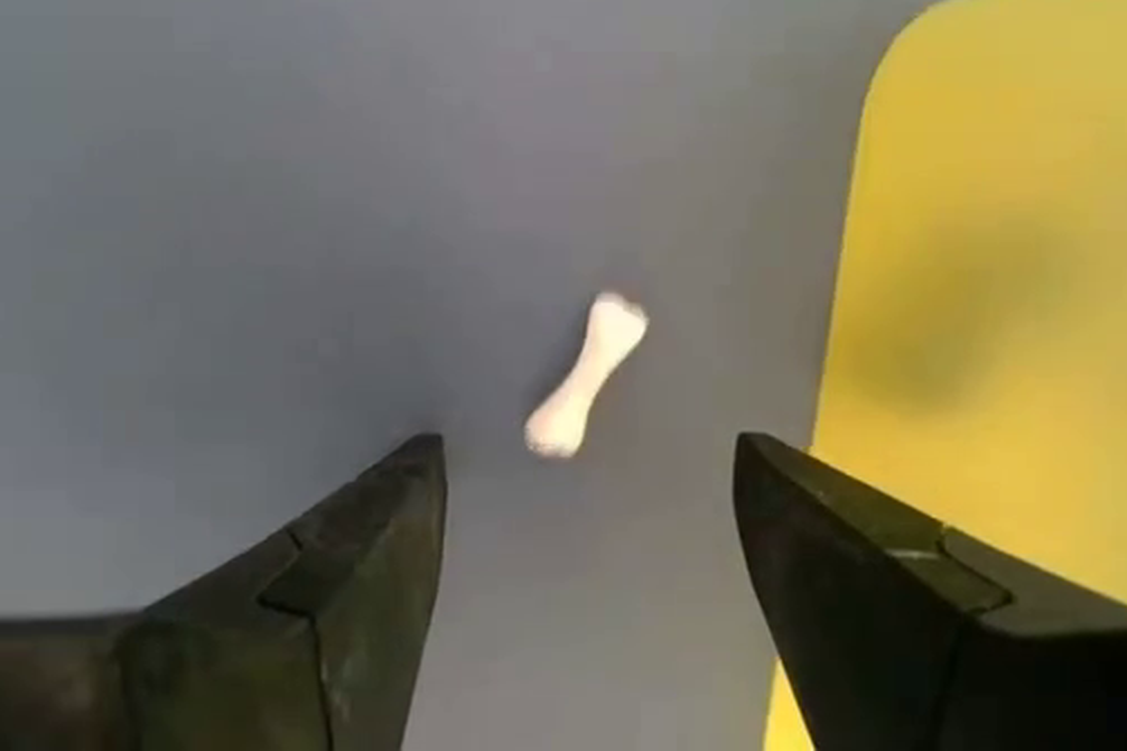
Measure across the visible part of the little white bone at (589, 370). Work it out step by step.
Real size ≈ 2.8 cm
Edge pixels: (542, 457), (628, 300)
Size in pixels = √((628 − 542)² + (457 − 300)²) = 179 px
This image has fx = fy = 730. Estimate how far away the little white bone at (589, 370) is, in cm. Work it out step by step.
Distance from the camera = focal length × real size ÷ size in pixels = 730 × 2.8 ÷ 179 = 11.4 cm
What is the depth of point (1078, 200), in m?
0.083
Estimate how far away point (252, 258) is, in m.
0.091
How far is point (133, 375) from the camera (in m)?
0.091
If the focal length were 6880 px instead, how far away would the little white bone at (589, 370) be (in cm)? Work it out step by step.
Distance from the camera = focal length × real size ÷ size in pixels = 6880 × 2.8 ÷ 179 = 107.6 cm
